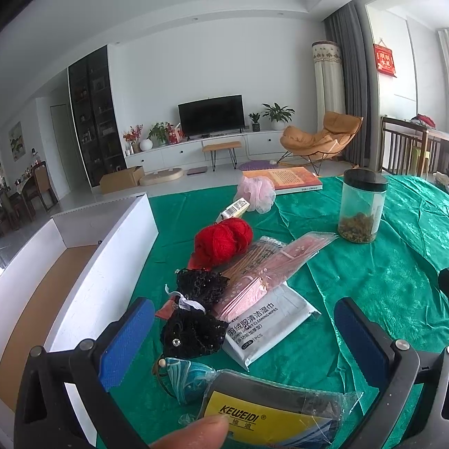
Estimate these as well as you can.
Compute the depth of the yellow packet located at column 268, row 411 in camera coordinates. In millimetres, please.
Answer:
It's 118 mm away.
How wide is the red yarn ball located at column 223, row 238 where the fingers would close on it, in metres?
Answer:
I'd say 0.058 m.
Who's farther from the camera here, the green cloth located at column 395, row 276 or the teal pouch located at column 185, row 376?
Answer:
The green cloth, by depth.
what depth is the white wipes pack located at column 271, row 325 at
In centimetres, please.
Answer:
Estimated at 22.6 cm.
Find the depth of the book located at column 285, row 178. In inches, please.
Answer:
Roughly 23.0 in.
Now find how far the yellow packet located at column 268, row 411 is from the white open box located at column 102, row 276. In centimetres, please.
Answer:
I'd say 24.5 cm.
